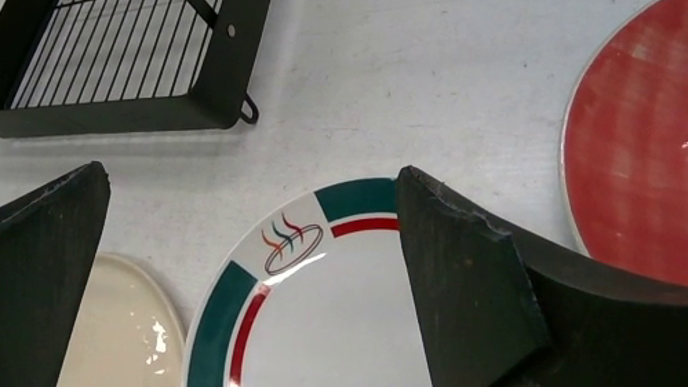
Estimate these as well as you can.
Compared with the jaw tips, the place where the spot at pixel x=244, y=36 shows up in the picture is higher.
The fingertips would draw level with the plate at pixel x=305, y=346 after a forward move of 0.7 centimeters.
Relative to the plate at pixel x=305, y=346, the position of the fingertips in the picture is higher.
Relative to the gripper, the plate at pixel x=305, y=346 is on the right.
